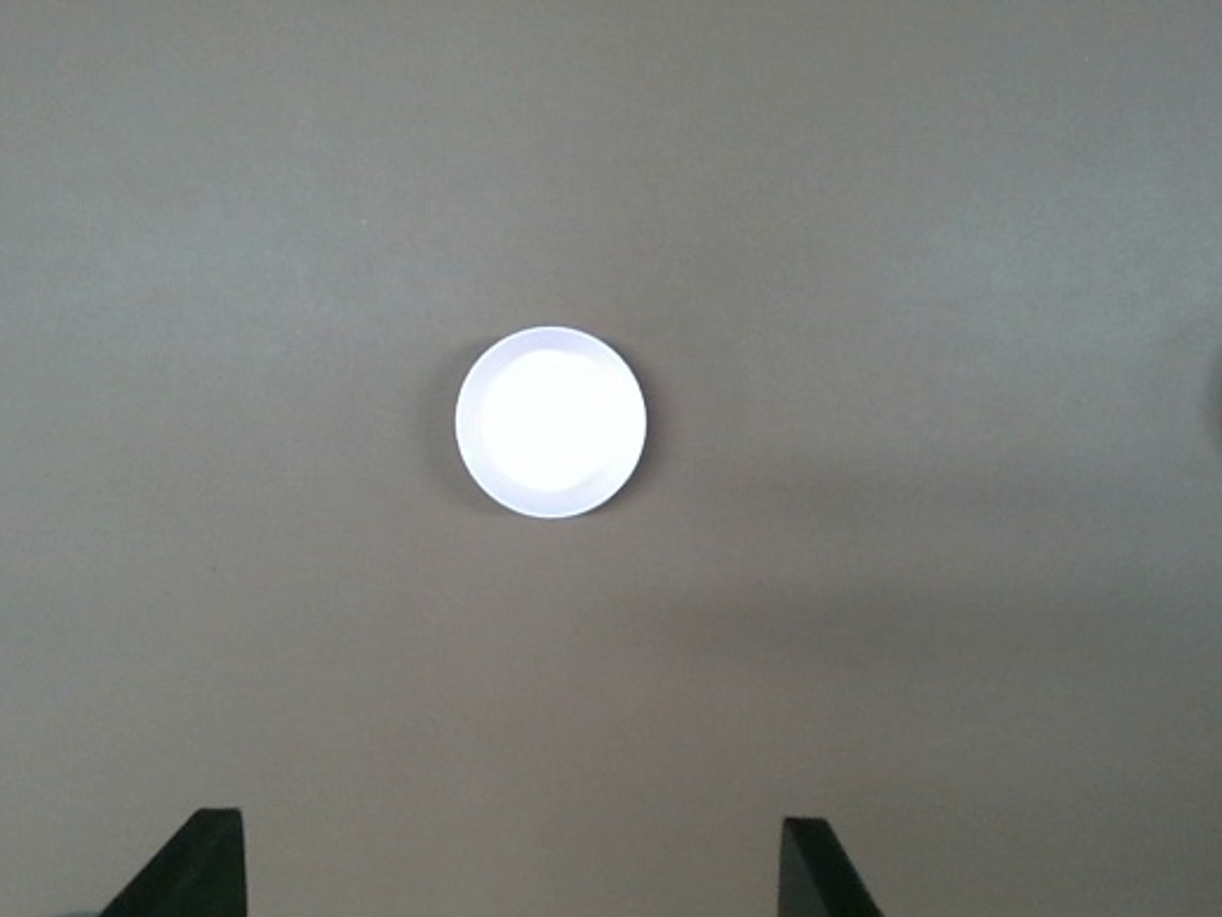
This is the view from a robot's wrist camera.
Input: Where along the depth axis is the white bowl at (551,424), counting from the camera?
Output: approx. 60.0 centimetres
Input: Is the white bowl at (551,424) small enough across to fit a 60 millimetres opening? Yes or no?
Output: no
